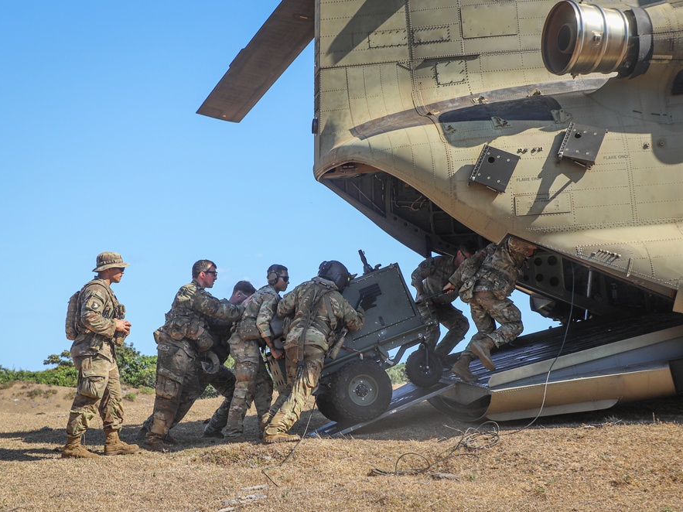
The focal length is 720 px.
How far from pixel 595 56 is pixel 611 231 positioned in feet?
6.26

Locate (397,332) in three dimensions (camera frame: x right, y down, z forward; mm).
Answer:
(675, 919, 8588)

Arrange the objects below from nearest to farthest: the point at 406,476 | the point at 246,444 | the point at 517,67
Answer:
the point at 406,476 < the point at 246,444 < the point at 517,67

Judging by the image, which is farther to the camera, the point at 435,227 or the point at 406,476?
the point at 435,227

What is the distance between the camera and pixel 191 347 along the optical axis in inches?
353

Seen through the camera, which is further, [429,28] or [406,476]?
[429,28]

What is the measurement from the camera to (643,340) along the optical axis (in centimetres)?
775

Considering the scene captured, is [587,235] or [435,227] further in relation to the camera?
[435,227]

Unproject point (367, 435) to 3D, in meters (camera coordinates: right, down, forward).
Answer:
(0.30, 2.05, 8.26)

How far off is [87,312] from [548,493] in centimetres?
509

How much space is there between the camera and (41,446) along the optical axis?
354 inches

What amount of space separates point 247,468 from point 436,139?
13.5ft

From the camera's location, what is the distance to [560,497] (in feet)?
17.9

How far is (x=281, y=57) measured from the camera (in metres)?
10.3

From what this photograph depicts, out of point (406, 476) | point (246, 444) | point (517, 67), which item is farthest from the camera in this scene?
point (517, 67)

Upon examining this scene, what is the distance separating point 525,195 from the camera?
26.3ft

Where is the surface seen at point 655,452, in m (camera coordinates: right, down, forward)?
(2.72, 1.71, 6.18)

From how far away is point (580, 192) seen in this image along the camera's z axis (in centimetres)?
801

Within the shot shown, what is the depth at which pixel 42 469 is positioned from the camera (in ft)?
24.1

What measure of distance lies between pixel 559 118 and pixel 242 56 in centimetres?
455

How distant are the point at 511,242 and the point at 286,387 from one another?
312 cm

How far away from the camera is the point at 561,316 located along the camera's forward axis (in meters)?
10.5

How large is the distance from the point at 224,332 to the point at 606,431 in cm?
486
